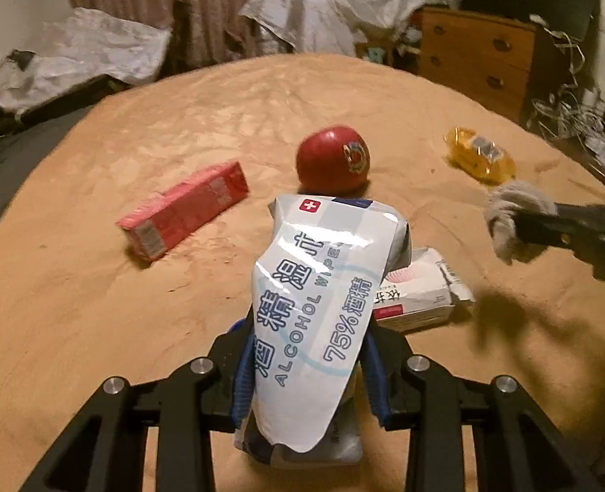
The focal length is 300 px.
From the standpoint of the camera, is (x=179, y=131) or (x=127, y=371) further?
(x=179, y=131)

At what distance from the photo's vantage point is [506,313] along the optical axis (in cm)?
18.7

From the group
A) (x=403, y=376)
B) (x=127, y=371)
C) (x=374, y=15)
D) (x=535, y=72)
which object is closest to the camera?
(x=403, y=376)

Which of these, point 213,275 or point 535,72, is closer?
point 213,275

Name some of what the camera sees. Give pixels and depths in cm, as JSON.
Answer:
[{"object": "wooden dresser", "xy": [480, 46], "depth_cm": 94.8}, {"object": "tan cloth-covered table", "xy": [65, 304], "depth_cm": 20.7}, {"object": "red box", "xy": [183, 213], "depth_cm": 25.6}, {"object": "white alcohol wipes packet", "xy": [319, 304], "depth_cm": 9.1}, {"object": "yellow wrapper", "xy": [480, 153], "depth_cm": 29.2}]

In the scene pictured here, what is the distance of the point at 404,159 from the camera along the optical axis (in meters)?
0.35

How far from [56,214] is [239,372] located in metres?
0.42

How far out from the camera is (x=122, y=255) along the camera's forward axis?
0.826ft

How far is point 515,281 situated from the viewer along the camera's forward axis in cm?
20.6

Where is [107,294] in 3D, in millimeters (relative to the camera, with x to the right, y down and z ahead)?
(-169, 43, 217)

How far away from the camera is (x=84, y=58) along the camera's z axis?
115.6 cm

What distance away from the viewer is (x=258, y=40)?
5.604 ft

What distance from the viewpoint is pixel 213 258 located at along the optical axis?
0.24m

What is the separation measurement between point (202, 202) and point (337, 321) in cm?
21.8

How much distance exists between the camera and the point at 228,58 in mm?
1917

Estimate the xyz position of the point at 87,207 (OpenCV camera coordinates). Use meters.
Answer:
(-0.290, -0.048, 0.324)

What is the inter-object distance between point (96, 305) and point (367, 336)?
0.760 feet

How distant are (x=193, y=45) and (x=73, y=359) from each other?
228.7cm
